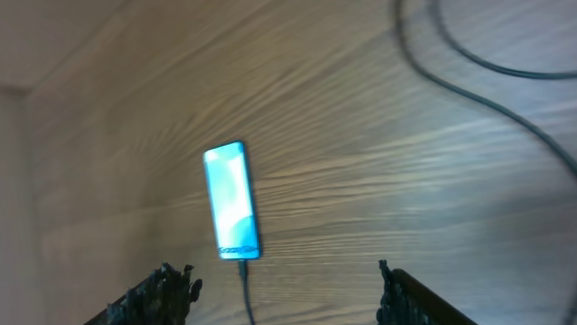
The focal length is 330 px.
1. Which has the lower depth value, the spot at 29,270 or the spot at 331,56?
the spot at 331,56
2. Find the depth of the spot at 464,106.
29.6 cm
3. How far off is the spot at 532,6 from whoever took this picture?
26.7 cm
4. how far behind the spot at 402,9, depth-wise, is the spot at 73,292?
42.5 cm
5. If I'm looking through this camera, how far away is the spot at 129,264?
61.4 cm
